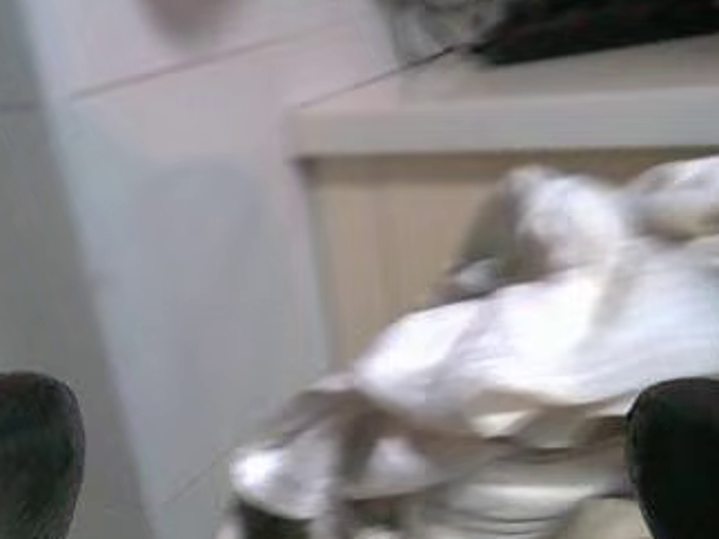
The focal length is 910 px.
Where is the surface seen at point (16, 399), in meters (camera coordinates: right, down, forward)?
(-0.033, 0.013, 0.084)

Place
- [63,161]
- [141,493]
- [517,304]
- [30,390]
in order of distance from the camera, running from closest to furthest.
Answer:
[30,390]
[517,304]
[63,161]
[141,493]

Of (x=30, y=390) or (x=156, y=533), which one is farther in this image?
(x=156, y=533)

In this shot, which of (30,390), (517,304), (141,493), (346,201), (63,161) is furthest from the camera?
(346,201)

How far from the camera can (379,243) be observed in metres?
0.715

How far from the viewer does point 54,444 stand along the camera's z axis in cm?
9.0

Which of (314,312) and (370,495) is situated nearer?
(370,495)

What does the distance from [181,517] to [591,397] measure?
388mm

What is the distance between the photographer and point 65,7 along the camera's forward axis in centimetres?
49.7

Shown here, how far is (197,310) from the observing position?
1.978 ft

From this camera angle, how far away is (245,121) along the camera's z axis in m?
0.635

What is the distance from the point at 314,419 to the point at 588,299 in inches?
4.83

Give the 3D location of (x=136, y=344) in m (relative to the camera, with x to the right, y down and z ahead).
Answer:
(-0.141, 0.048, 0.557)

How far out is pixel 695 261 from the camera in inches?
13.07

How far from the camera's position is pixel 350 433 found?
35.6 centimetres

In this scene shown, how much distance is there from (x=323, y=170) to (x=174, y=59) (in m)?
0.178

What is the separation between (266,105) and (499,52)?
0.783ft

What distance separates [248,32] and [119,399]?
0.267 meters

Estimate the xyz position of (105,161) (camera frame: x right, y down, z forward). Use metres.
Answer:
(-0.150, -0.063, 0.527)

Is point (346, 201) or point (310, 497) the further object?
point (346, 201)

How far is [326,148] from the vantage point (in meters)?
0.690

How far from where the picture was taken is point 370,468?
34.3 centimetres

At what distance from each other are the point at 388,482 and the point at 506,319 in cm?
7.6
